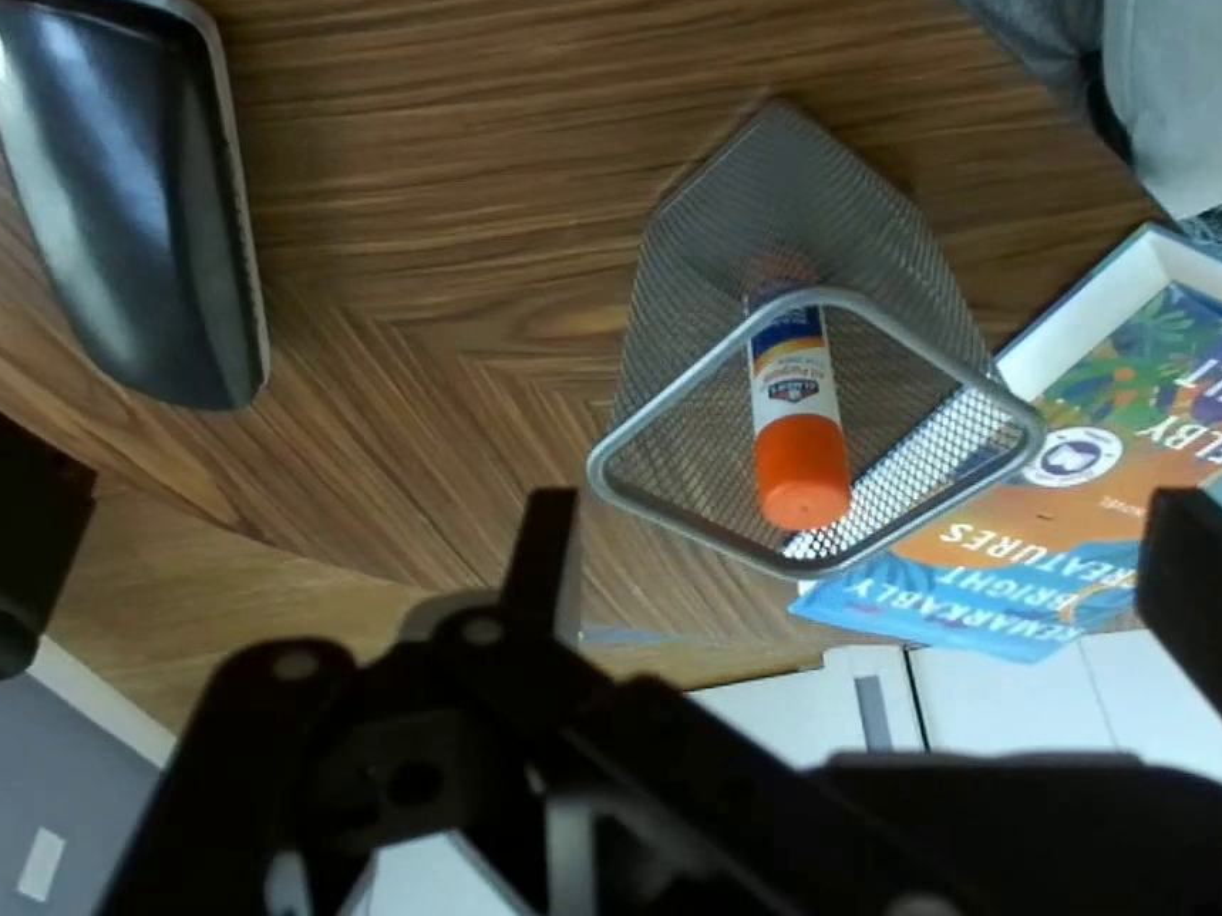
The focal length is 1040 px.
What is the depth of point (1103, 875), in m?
0.08
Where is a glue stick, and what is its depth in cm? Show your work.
Position in the image: (800, 460)
Endpoints: (754, 428), (840, 415)
Span in pixels = √((840 − 754)² + (428 − 415)²) = 87 px
Actual span ≈ 2.6 cm
Depth = focal length × actual span ÷ span in pixels = 1040 × 2.6 ÷ 87 = 31.1 cm
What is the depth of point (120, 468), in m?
0.45
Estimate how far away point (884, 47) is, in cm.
30.7
